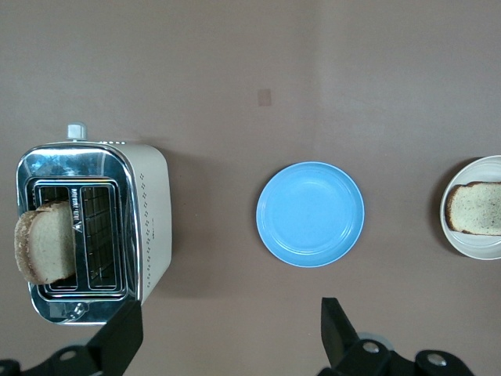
**Question:** Would the right arm have the shorter reach to the toaster, if arms stood at the photo's left and right edges?
A) no
B) yes
**Answer:** A

**Question:** If a marble started at the toaster and rolled straight toward the left edge of the photo, would it cross the photo's centre line?
A) no
B) yes
**Answer:** A

